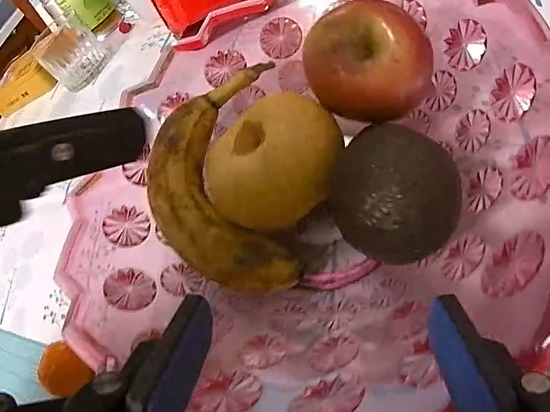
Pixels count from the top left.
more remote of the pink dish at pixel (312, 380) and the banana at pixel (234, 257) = The banana.
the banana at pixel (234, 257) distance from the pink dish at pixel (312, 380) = 7.3 cm.
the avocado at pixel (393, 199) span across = 5.7 cm.
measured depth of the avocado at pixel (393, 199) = 15.4 cm.
